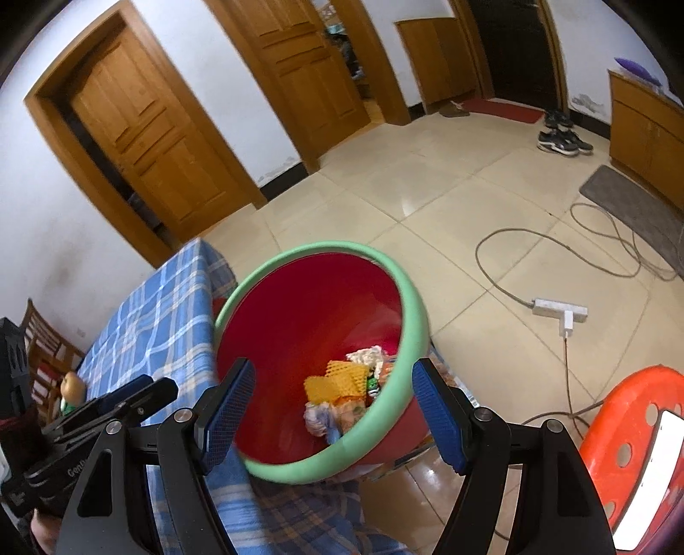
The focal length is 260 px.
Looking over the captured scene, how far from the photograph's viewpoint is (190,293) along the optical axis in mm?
327

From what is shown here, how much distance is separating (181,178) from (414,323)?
6.905 ft

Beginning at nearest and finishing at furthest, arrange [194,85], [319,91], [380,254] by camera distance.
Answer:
[380,254] < [194,85] < [319,91]

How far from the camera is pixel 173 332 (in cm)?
29.1

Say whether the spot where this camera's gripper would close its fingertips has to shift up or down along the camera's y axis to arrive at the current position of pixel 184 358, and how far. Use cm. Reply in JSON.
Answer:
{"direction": "down", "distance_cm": 3.7}

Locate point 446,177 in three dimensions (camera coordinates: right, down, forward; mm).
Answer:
(551, -571, 1154)

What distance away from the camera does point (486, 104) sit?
159.0 centimetres

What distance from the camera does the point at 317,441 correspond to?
0.351 meters

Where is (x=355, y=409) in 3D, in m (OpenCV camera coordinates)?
(0.028, 0.169, 0.354)

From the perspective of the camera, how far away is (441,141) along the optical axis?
140.1 centimetres

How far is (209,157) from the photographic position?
1565 mm

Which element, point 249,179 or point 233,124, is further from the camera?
point 249,179

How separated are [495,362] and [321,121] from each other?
205.7cm

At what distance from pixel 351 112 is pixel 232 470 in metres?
2.467

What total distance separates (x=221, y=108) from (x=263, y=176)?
0.576 metres

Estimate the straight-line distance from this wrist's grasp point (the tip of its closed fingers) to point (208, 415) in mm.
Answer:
71

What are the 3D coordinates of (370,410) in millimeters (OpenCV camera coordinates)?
(21, 72, 149)

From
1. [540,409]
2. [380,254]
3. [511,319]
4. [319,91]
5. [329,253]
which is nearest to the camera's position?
[380,254]

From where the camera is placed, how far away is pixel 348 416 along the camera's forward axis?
350 millimetres

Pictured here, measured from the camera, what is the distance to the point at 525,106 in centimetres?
138.7

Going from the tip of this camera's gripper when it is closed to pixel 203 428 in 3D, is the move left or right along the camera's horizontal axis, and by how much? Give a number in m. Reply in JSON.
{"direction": "left", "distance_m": 0.042}

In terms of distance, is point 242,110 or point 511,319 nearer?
point 511,319

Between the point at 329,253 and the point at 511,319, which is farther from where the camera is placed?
the point at 511,319

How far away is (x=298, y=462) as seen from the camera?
150 millimetres

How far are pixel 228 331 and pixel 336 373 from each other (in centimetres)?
19.2

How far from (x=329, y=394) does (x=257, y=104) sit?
66.70 inches

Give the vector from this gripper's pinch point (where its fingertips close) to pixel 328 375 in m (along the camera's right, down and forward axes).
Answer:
(-0.012, 0.100, 0.289)
